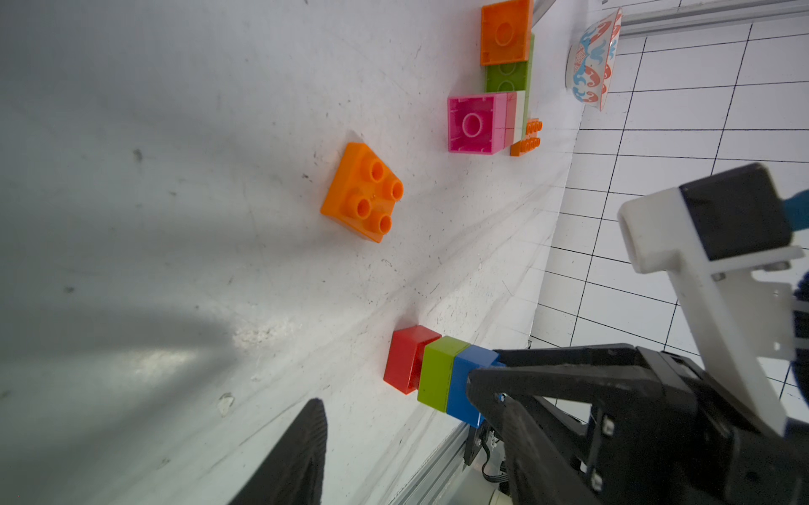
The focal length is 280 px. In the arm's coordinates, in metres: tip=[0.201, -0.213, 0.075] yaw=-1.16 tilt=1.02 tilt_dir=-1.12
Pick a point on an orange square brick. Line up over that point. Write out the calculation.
Orange square brick: at (366, 190)
Going straight down, the gripper lands at: (304, 346)
Offset right in the image ≈ 0.036 m
Offset up in the image ≈ 0.057 m
Image right, in the arm's axes = (cos(yaw), sin(yaw)) = (cos(-1.16), sin(-1.16)) = (0.399, -0.917)
Image up, in the arm's axes = (-sin(yaw), cos(yaw)) = (0.917, 0.399)
Move = offset right · image right + offset up · image up = 0.036 · (0.399, -0.917) + 0.057 · (0.917, 0.399) = (0.067, -0.010) m
Goal = tip + move = (0.201, -0.213) + (0.067, -0.010) = (0.268, -0.223) m
Distance to move = √(0.067² + (-0.010)²) = 0.068 m
Already lined up (within 0.02 m)? 0.068 ≥ 0.02, so no
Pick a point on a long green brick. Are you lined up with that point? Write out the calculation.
Long green brick: at (442, 351)
Going straight down, the gripper lands at: (304, 346)
Offset right in the image ≈ 0.065 m
Offset up in the image ≈ -0.037 m
Image right, in the arm's axes = (cos(yaw), sin(yaw)) = (cos(-1.16), sin(-1.16)) = (0.399, -0.917)
Image up, in the arm's axes = (-sin(yaw), cos(yaw)) = (0.917, 0.399)
Move = offset right · image right + offset up · image up = 0.065 · (0.399, -0.917) + (-0.037) · (0.917, 0.399) = (-0.008, -0.074) m
Goal = tip + move = (0.201, -0.213) + (-0.008, -0.074) = (0.193, -0.287) m
Distance to move = √((-0.008)² + (-0.074)²) = 0.074 m
Lined up (within 0.02 m)? 0.074 ≥ 0.02, so no
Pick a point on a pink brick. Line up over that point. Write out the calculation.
Pink brick: at (476, 112)
Going straight down, the gripper lands at: (304, 346)
Offset right in the image ≈ 0.127 m
Offset up in the image ≈ 0.086 m
Image right, in the arm's axes = (cos(yaw), sin(yaw)) = (cos(-1.16), sin(-1.16)) = (0.399, -0.917)
Image up, in the arm's axes = (-sin(yaw), cos(yaw)) = (0.917, 0.399)
Move = offset right · image right + offset up · image up = 0.127 · (0.399, -0.917) + 0.086 · (0.917, 0.399) = (0.130, -0.082) m
Goal = tip + move = (0.201, -0.213) + (0.130, -0.082) = (0.331, -0.295) m
Distance to move = √(0.130² + (-0.082)²) = 0.154 m
Already lined up (within 0.02 m)? 0.154 ≥ 0.02, so no
